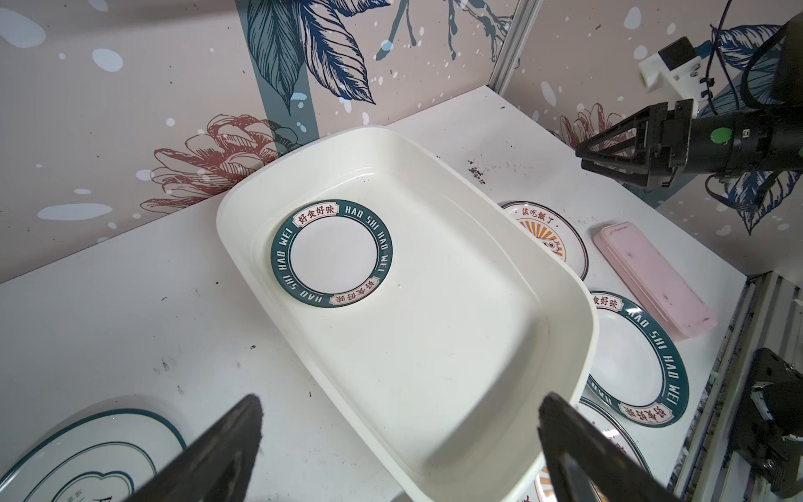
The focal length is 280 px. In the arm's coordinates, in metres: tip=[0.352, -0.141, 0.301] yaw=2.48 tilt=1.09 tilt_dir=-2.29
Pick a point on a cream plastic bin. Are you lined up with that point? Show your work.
Cream plastic bin: pixel (439, 361)
Going straight down, the gripper lands at: (371, 442)
Offset right in the picture ≈ 0.092 m
Offset up in the picture ≈ 0.089 m
Picture right, in the arm's axes = (cos(yaw), sin(yaw)) = (cos(2.48), sin(2.48)) = (-0.789, 0.614)
Picture up, in the arm's axes = (-sin(yaw), cos(yaw)) = (-0.614, -0.789)
Move = offset right × picture right + offset up × picture up = 0.092 × (-0.789, 0.614) + 0.089 × (-0.614, -0.789) = (-0.127, -0.014) m
Goal = tip + move = (0.352, -0.141) + (-0.127, -0.014) = (0.225, -0.155) m
Distance to move = √((-0.127)² + (-0.014)²) = 0.128 m
Lined up (within 0.02 m)? 0.128 ≥ 0.02, so no
